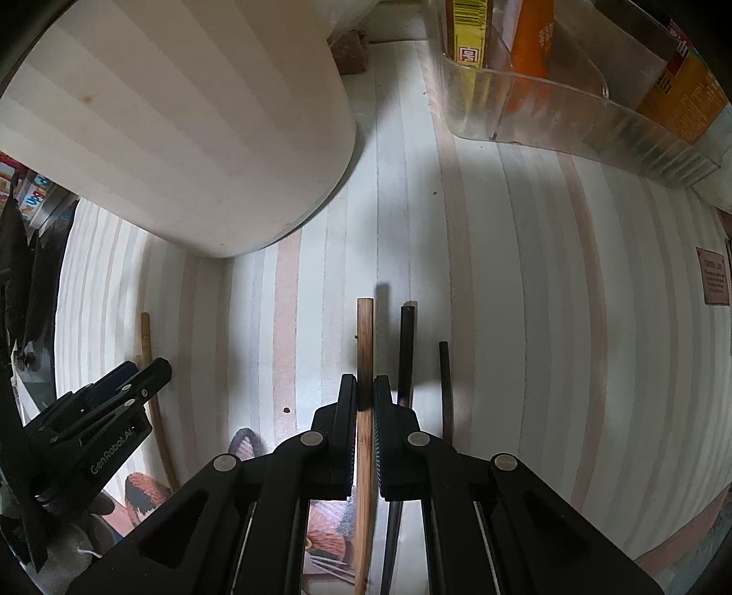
[request] Locate the white container and estimate the distance from the camera (inches).
[reply] (182, 128), 2.8 inches
[request] Depth reading at the pale chopstick near (148, 338)? In inches, please.
[reply] 7.7 inches
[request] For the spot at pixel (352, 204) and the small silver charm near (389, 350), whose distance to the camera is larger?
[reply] I can't find the small silver charm in this picture.
[request] Is there a brown wooden chopstick in this image? True or false?
[reply] true
